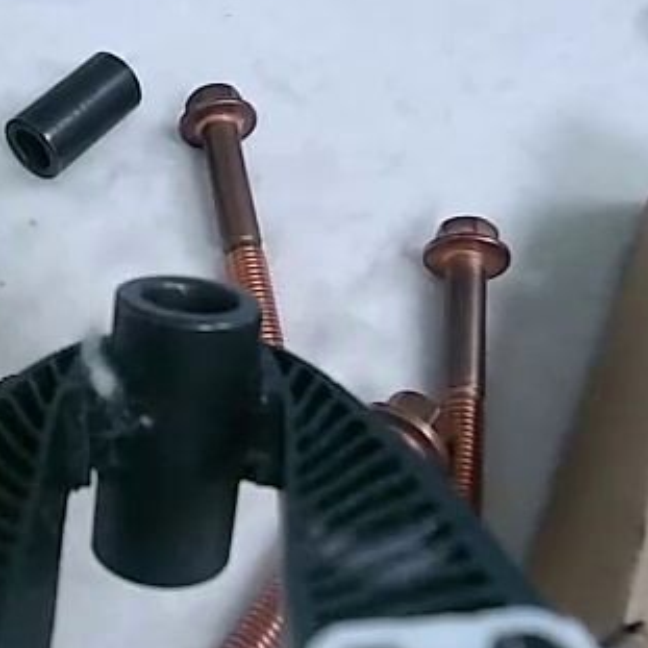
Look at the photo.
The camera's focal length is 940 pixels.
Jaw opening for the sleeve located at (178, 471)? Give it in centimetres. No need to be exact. 2 centimeters.
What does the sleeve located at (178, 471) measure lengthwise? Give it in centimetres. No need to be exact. 4 centimeters.
